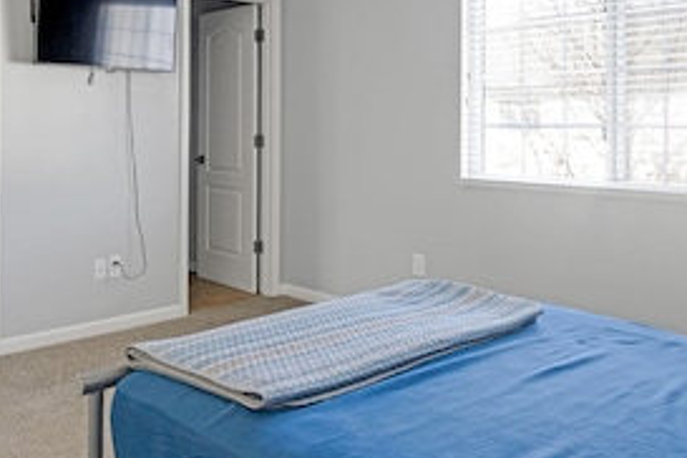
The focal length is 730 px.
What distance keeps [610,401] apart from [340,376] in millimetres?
630

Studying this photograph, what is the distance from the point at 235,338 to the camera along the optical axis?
6.84 feet

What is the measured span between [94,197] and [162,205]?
1.65 feet

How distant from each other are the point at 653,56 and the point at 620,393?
2.25m

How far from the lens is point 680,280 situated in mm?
3644

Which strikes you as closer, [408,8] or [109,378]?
[109,378]

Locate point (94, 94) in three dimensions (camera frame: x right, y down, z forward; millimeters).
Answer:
(-1502, -805, 4147)

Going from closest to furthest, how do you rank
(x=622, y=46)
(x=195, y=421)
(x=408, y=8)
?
(x=195, y=421)
(x=622, y=46)
(x=408, y=8)

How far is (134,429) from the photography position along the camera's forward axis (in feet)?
6.08

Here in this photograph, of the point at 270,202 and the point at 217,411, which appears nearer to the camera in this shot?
the point at 217,411

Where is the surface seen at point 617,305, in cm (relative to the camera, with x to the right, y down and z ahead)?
(129, 34, 386)

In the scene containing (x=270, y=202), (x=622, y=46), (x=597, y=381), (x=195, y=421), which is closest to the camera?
(x=195, y=421)

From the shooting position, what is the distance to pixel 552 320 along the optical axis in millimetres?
2576

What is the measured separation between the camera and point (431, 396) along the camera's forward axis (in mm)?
1844

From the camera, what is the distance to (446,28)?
14.1ft

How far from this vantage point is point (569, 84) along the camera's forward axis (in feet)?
13.1

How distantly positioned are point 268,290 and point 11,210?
2.10 metres

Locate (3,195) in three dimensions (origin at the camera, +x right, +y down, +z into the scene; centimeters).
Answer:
(-188, -18, 380)

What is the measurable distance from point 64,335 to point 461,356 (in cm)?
283

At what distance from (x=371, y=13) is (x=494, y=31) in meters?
0.83

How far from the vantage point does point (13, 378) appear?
11.7ft

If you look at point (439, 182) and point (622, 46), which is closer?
point (622, 46)

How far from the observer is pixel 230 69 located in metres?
5.40
